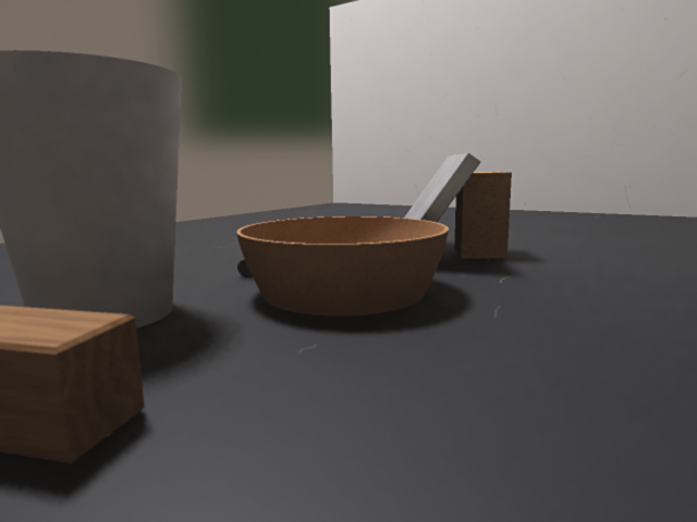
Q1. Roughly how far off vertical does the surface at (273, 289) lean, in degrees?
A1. 23°.

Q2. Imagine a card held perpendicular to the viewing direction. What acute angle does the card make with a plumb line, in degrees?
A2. 11°.

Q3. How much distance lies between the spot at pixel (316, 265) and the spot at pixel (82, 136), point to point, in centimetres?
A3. 9.9 centimetres.

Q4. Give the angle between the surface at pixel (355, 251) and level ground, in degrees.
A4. 82°.

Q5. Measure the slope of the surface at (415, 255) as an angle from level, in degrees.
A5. 77°.

